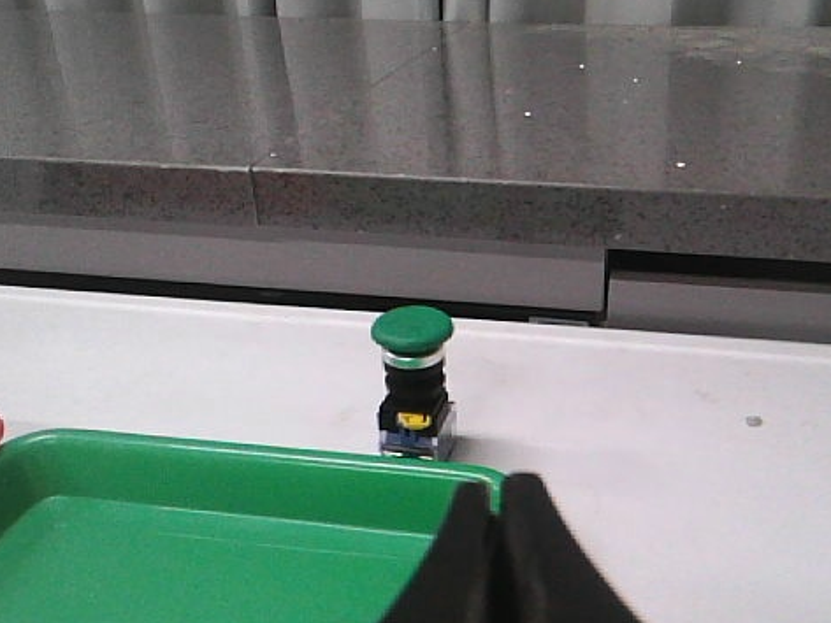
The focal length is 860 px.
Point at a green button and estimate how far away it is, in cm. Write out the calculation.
Position in the image: (415, 329)
Edges: (371, 330), (452, 330)
Apparent size = 452 - 371 = 81 px
Real size ≈ 3.7 cm
Depth = focal length * real size / apparent size = 860 * 3.7 / 81 = 39.3 cm
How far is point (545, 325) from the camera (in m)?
0.56
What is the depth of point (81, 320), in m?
0.57
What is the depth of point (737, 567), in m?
0.37
